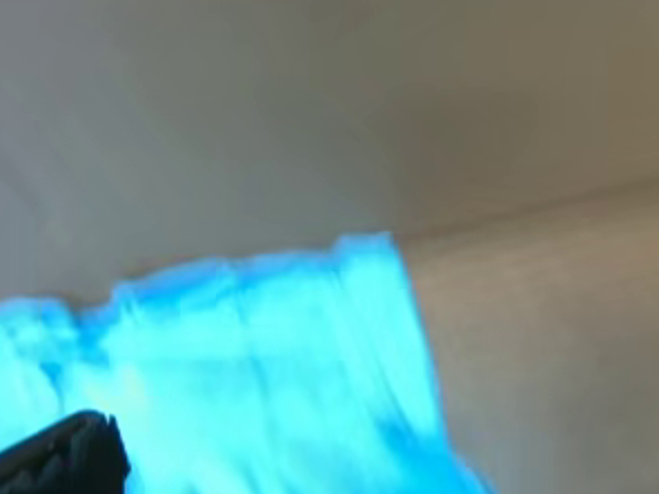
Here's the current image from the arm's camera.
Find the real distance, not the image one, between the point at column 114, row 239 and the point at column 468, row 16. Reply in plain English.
Around 211 mm.
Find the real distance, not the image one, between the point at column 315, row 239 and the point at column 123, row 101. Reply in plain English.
Around 149 mm.
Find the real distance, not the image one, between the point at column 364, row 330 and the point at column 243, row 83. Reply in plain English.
Around 177 mm.
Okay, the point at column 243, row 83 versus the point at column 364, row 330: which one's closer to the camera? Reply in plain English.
The point at column 243, row 83.
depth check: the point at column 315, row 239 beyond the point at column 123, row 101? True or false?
True
